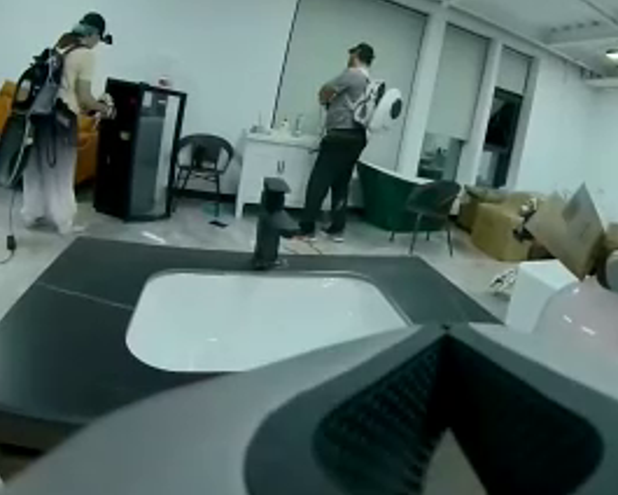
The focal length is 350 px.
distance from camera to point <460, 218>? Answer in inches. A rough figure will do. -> 153 inches.
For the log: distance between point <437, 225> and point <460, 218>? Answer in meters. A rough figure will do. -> 0.51 meters.
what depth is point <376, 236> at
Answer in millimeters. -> 3356 millimeters.
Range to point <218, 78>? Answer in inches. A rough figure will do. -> 132 inches.
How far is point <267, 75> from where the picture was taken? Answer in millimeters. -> 3421 millimeters.
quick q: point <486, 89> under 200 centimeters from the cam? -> No.
